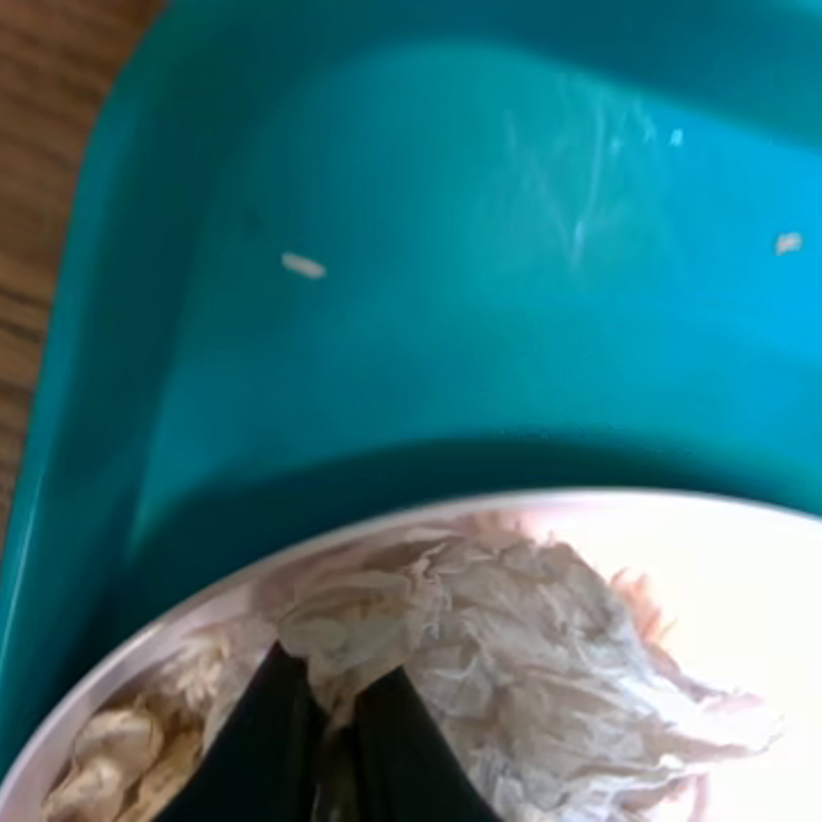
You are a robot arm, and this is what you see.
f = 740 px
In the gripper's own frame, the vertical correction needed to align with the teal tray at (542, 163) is 2.3 in up.
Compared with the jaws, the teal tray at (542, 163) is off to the right.
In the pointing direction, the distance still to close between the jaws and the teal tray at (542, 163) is 1.4 in.
